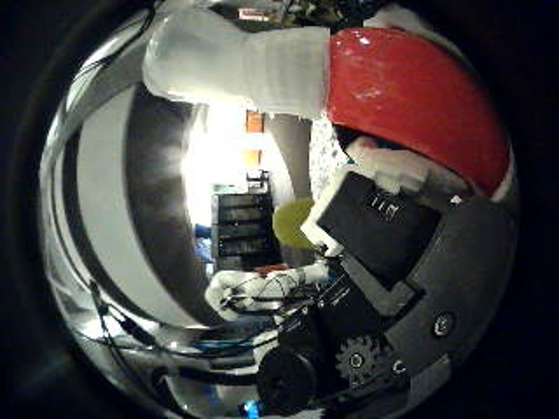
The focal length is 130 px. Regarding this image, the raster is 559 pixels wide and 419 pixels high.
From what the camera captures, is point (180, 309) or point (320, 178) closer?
point (320, 178)

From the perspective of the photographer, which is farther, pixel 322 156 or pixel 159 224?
pixel 159 224

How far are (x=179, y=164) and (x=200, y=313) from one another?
3411 mm

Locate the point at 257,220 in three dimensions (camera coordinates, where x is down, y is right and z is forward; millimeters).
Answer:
(421, -645, 3949)

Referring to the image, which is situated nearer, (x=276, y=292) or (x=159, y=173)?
(x=276, y=292)

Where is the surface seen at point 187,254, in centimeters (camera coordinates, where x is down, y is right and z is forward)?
(104.6, -202.2, 248.4)

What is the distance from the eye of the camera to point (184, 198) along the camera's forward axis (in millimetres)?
2434

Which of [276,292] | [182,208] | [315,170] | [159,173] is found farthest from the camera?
[182,208]

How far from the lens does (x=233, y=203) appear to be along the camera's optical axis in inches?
153.50

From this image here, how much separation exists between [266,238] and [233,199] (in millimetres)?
1529

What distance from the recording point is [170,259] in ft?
5.805

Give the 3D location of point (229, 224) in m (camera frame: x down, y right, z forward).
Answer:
(0.518, -1.460, 3.775)

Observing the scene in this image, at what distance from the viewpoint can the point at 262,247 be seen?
12.363ft

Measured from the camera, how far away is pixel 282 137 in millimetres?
2910

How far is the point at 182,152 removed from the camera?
6.990 ft

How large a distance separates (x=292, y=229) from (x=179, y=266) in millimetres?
2390

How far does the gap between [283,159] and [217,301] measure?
2895mm

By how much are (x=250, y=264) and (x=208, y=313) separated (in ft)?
6.335

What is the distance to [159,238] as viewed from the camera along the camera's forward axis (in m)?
1.554

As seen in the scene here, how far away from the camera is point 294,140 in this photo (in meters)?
2.368

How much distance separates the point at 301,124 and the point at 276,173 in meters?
1.503

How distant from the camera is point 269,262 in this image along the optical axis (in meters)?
3.646

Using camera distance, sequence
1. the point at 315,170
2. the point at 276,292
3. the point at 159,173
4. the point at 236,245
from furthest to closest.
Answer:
the point at 236,245 → the point at 159,173 → the point at 315,170 → the point at 276,292
